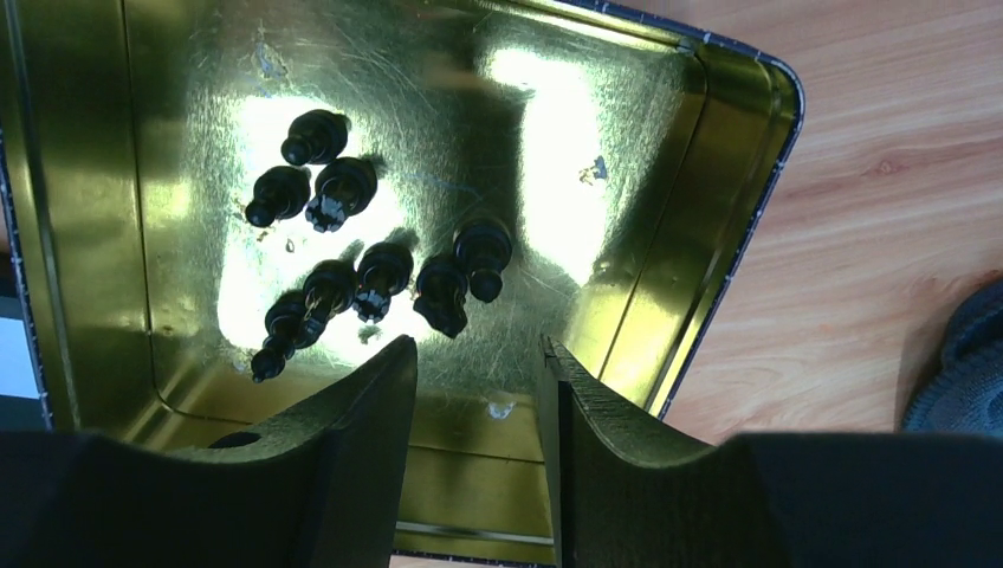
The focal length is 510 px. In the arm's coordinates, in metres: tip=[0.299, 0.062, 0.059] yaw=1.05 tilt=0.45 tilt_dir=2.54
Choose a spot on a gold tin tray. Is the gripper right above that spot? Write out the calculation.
Gold tin tray: at (662, 237)
Where the gripper would land: (476, 300)
Offset right in the image ≈ 0.063 m
Offset up in the image ≈ 0.022 m
Image right, in the arm's axes = (cos(yaw), sin(yaw)) = (cos(1.05), sin(1.05)) = (0.498, 0.867)
Image up, in the arm's axes = (-sin(yaw), cos(yaw)) = (-0.867, 0.498)
Move = offset right × image right + offset up × image up = 0.063 × (0.498, 0.867) + 0.022 × (-0.867, 0.498) = (0.012, 0.066) m
Goal = tip + move = (0.299, 0.062) + (0.012, 0.066) = (0.311, 0.128) m
Distance to move = √(0.012² + 0.066²) = 0.067 m
Lined up (within 0.02 m)? 0.067 ≥ 0.02, so no
